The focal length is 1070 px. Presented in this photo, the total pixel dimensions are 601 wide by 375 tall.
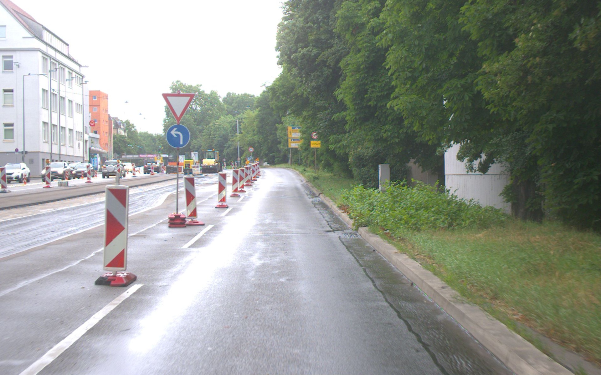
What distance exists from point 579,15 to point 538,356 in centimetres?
978

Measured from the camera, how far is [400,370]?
315 inches

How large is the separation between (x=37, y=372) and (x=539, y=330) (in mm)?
4225

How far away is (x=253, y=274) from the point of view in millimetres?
14942

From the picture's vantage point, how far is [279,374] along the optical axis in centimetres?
788

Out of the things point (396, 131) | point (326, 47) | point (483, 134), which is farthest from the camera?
point (326, 47)

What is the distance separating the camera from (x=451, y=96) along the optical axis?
2552 cm

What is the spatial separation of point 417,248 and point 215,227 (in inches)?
402

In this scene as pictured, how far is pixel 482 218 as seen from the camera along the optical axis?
21895 mm

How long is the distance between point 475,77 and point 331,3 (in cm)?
2797

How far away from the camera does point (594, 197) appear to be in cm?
2046

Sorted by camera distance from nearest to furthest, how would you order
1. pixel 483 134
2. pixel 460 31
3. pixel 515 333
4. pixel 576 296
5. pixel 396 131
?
pixel 515 333, pixel 576 296, pixel 460 31, pixel 483 134, pixel 396 131

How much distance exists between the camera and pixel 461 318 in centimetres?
1055

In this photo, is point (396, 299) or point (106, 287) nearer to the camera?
point (396, 299)

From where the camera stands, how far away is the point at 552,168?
68.9 feet

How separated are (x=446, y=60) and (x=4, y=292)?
47.3 feet

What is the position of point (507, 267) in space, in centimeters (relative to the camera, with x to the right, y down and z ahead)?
(247, 99, 1268)

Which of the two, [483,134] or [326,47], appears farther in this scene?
[326,47]

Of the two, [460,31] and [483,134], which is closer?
[460,31]

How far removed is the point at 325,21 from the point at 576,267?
4054 cm

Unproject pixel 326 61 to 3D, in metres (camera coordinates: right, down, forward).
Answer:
(1.30, -5.70, 50.34)

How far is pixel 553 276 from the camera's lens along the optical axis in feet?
38.0

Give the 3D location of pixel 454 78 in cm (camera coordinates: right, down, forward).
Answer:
(374, -251, 2565)
